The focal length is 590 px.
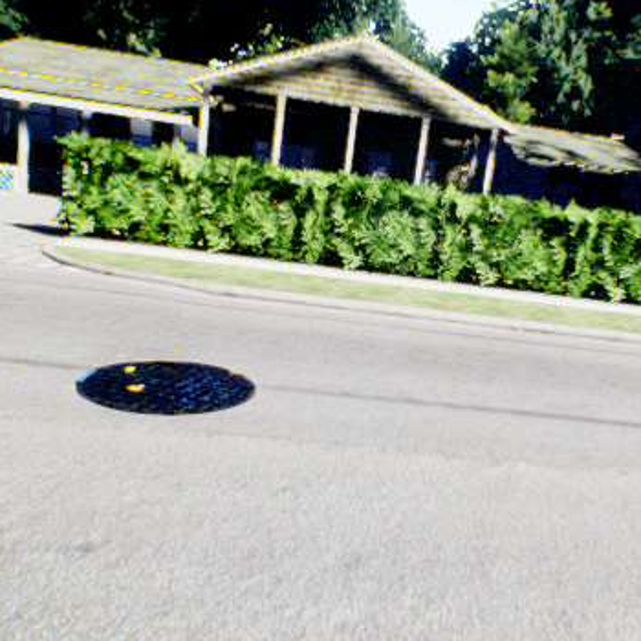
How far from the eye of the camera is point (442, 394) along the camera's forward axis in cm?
455

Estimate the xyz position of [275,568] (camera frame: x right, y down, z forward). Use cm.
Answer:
(-16, 93, 226)

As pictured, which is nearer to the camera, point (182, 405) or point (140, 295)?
point (182, 405)

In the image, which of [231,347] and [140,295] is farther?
[140,295]

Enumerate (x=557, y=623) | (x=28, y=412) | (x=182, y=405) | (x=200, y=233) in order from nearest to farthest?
1. (x=557, y=623)
2. (x=28, y=412)
3. (x=182, y=405)
4. (x=200, y=233)

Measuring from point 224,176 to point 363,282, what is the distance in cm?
338

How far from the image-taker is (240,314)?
6680 millimetres

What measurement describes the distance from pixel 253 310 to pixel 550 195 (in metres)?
24.9

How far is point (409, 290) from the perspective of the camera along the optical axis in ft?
30.6

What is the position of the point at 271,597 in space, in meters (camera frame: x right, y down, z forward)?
(-0.16, 0.97, 2.10)

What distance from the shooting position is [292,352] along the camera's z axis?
5.30 metres

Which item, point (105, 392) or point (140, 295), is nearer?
point (105, 392)

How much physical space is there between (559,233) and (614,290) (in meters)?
1.60

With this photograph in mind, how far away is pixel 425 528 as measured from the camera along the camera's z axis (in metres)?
2.61

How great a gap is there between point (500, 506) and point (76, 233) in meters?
9.75

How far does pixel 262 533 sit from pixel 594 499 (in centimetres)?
179

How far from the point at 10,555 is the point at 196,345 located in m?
3.03

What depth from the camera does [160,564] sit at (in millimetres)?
2240

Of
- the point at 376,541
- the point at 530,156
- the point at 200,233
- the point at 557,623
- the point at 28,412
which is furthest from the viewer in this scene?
the point at 530,156

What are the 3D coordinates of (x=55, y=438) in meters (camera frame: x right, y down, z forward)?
(-1.33, 0.60, 3.17)

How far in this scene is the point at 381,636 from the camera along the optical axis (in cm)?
194

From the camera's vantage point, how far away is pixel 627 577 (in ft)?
7.74

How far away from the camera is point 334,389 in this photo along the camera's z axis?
4409 mm
